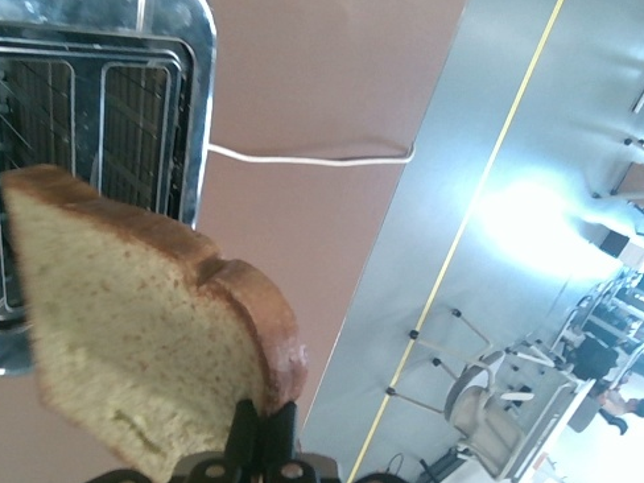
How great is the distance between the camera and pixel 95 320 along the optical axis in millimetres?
187

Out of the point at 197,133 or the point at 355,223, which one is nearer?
the point at 197,133

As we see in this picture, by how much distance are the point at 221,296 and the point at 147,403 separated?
0.065 metres

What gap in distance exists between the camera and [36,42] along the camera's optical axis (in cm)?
22.7

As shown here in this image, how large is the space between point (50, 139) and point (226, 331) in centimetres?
19.1

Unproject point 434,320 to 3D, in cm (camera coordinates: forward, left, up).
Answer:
(359.4, -78.6, -54.9)

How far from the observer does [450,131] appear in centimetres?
253.4

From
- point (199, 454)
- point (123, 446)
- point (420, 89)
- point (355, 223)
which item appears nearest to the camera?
point (199, 454)

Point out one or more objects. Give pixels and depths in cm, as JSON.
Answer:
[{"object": "bread", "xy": [141, 339], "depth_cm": 17.4}, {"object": "toaster", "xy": [50, 153], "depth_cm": 27.6}]

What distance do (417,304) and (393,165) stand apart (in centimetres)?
256.0

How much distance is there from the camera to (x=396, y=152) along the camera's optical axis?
79.1 centimetres

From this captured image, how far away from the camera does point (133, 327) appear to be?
0.175m

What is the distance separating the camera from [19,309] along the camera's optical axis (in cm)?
28.2

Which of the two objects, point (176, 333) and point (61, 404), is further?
point (61, 404)

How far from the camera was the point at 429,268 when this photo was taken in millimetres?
3135

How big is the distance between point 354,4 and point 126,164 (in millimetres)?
385

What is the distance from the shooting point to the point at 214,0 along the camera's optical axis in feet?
1.550

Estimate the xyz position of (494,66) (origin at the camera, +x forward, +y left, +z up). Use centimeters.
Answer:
(252.6, -84.0, 85.4)
